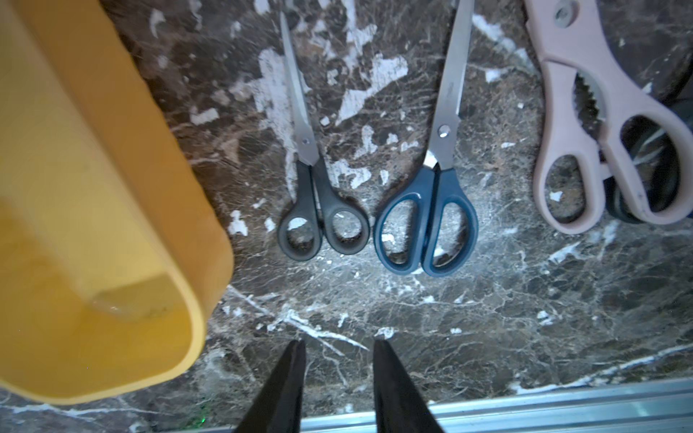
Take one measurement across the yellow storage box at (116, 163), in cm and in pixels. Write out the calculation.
Actual size ≈ 20.0 cm
Endpoints: (116, 34), (116, 394)
Size in the image = 394 - 34 = 360 px
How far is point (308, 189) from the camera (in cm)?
15.8
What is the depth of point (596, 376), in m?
0.20
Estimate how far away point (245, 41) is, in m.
0.14
